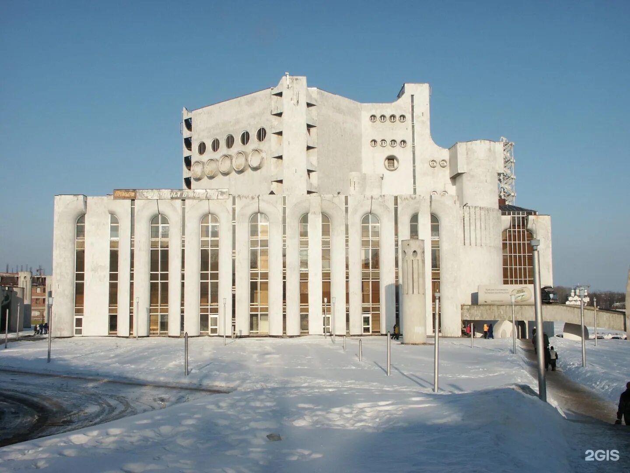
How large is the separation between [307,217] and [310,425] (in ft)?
141

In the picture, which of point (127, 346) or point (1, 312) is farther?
point (1, 312)

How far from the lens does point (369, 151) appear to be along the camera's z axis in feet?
241

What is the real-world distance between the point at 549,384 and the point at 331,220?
3314 cm

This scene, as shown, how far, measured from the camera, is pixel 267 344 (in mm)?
47094

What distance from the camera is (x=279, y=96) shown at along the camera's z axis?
65750 mm

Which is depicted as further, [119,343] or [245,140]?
[245,140]

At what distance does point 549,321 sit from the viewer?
59812mm

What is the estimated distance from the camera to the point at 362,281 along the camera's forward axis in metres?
57.1

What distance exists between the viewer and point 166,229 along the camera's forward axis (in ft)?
187

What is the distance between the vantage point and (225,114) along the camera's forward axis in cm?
7144

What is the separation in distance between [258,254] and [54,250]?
18608 millimetres

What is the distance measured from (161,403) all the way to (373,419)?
994cm

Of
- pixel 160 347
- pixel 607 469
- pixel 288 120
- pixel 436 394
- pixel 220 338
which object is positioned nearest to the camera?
pixel 607 469

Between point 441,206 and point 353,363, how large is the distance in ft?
94.6

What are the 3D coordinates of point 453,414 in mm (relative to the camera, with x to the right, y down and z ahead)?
(3393, 4343, 14914)

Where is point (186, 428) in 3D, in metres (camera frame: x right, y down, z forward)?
(-3.06, 4.55, 14.48)

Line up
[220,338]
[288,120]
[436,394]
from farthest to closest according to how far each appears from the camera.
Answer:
[288,120]
[220,338]
[436,394]

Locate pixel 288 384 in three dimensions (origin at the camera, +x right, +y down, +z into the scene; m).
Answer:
(-1.12, 6.17, 25.42)

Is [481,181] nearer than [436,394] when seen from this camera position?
No

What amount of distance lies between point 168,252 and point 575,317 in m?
37.6

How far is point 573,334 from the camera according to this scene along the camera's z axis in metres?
66.4

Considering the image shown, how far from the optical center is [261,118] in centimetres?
6706
